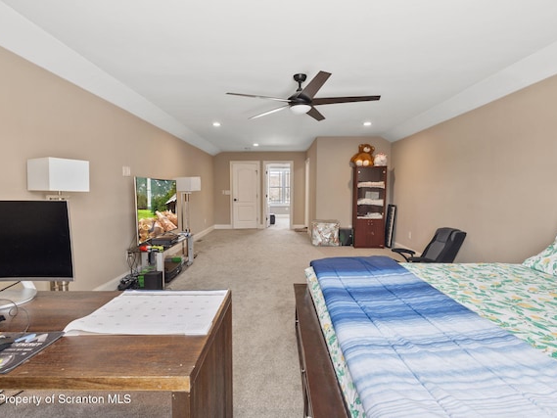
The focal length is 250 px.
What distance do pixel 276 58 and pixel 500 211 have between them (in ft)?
9.96

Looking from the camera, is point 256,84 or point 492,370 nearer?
point 492,370

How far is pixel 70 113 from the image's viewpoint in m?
2.44

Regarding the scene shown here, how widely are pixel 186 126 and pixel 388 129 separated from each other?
13.4ft

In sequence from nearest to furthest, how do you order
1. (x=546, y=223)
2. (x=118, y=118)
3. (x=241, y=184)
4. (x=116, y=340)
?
(x=116, y=340) → (x=546, y=223) → (x=118, y=118) → (x=241, y=184)

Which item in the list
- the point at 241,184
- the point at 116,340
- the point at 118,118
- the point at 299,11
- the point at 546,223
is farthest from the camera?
the point at 241,184

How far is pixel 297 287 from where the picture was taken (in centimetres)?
228

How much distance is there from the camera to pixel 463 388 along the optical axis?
81 cm

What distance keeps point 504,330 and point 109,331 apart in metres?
1.60

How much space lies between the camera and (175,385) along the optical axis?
2.15 feet

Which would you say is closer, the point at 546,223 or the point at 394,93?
the point at 546,223

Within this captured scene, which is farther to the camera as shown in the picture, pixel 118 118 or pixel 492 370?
pixel 118 118

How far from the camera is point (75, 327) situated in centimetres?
84

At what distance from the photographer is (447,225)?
3.98 m

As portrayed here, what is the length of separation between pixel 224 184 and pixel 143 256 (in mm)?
4692

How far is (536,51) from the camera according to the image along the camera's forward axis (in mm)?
2382

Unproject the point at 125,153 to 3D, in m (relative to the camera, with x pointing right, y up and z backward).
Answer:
(-2.05, 0.75, -3.32)

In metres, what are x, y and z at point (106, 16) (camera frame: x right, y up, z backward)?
(-1.27, 1.42, -1.82)

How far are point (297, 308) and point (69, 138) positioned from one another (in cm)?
267

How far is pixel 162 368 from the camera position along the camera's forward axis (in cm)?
67

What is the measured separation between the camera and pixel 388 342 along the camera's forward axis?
1.03 metres

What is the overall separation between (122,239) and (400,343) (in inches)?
134

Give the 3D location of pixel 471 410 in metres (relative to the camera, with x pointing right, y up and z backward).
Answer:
(0.53, -0.56, -0.72)
